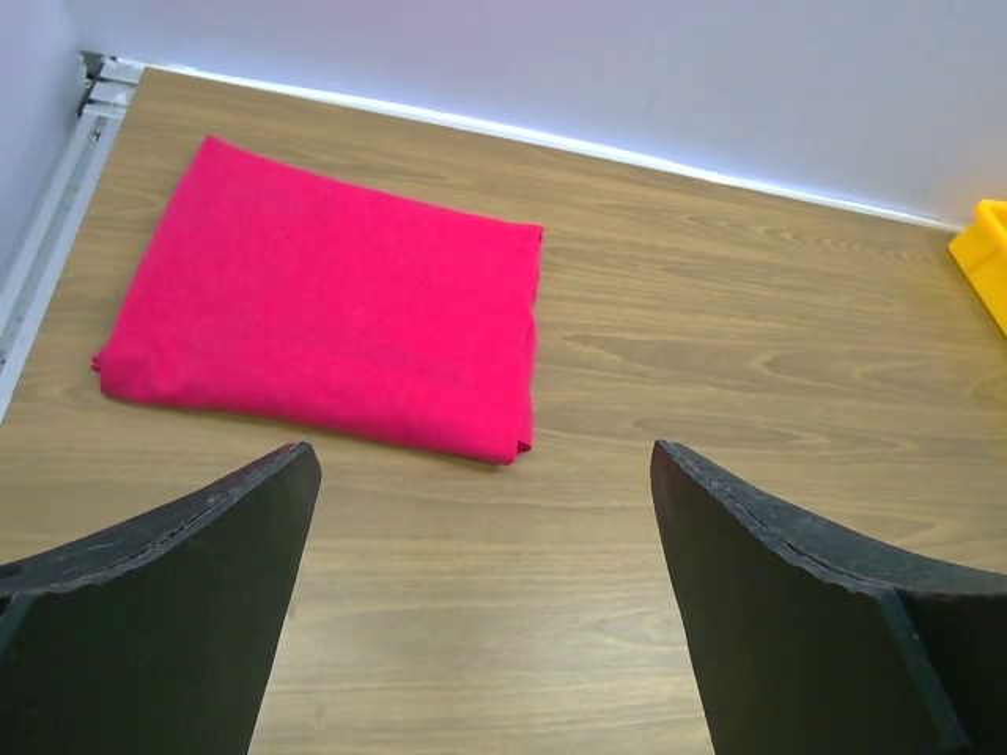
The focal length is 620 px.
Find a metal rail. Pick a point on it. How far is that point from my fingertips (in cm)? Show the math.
Where the fingertips would meet: pixel (483, 453), depth ≈ 14.9 cm
Metal rail: pixel (63, 175), depth ≈ 44.9 cm
Ahead = object depth - fingertip depth = 44.9 - 14.9 = 30.0 cm
Right of the fingertips ≈ -32.2 cm
Down from the fingertips ≈ -17.2 cm
Straight-line distance = √(ahead² + right² + down²) = √(30.0² + (-32.2)² + (-17.2)²) = 47.3 cm
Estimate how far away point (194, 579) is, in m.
0.09
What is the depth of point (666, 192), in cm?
62.9
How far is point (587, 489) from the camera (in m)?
0.43
